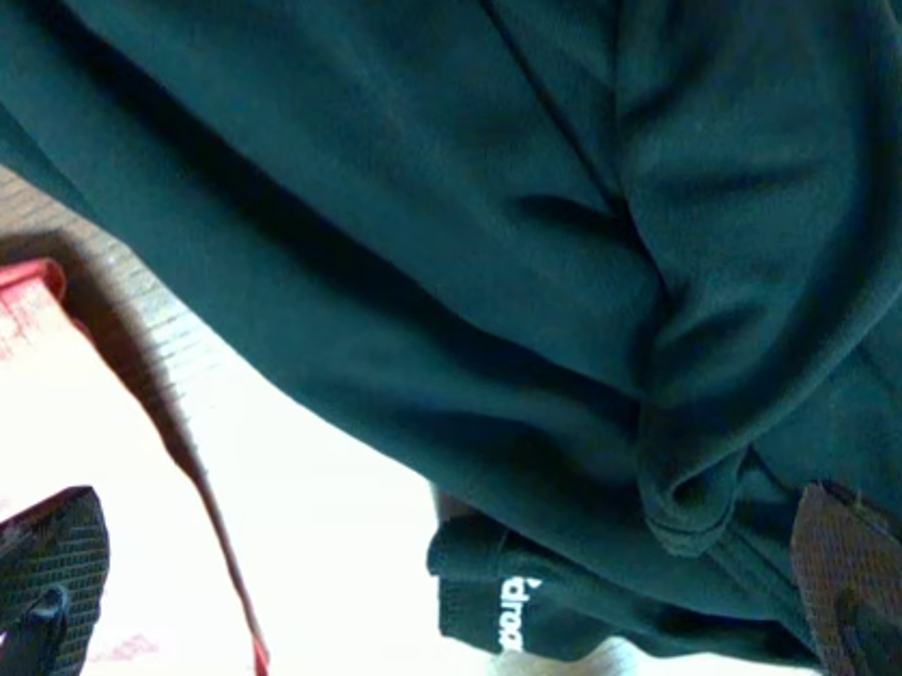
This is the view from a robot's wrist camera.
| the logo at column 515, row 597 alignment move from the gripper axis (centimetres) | 2.5 right and 13.0 down |
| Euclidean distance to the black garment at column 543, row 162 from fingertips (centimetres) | 13.7 |
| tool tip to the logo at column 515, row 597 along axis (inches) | 4.2 |
